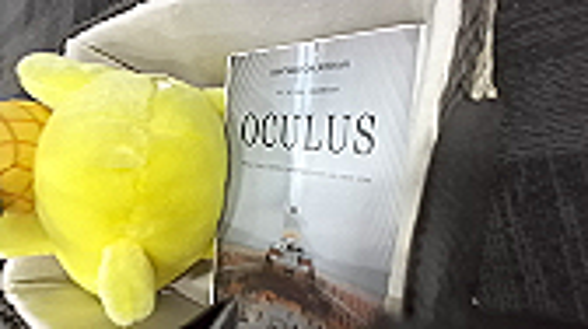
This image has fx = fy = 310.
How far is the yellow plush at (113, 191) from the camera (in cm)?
24.5
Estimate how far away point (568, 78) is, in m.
0.228
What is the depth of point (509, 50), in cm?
25.2
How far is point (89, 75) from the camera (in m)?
0.262
